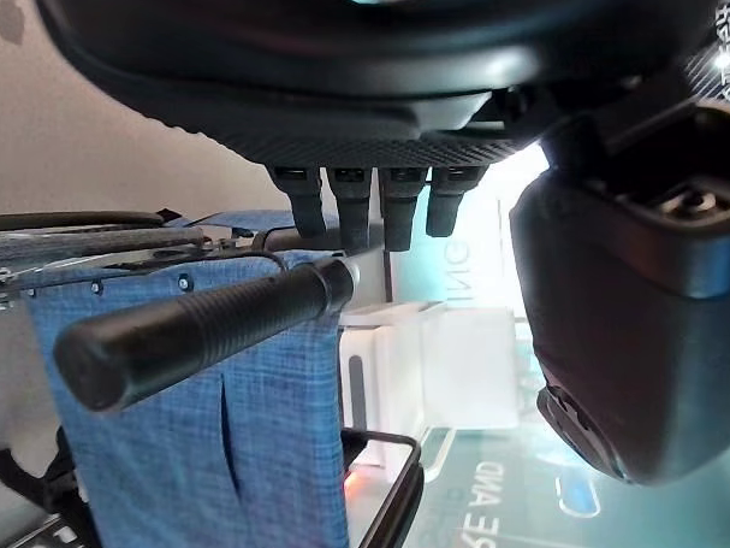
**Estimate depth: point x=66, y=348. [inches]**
4.4 in.

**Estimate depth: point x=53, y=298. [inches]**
15.5 in.

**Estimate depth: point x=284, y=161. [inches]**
3.3 in.

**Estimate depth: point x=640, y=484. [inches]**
2.6 in.

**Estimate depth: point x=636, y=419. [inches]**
2.2 in.

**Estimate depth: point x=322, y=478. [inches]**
10.2 in.

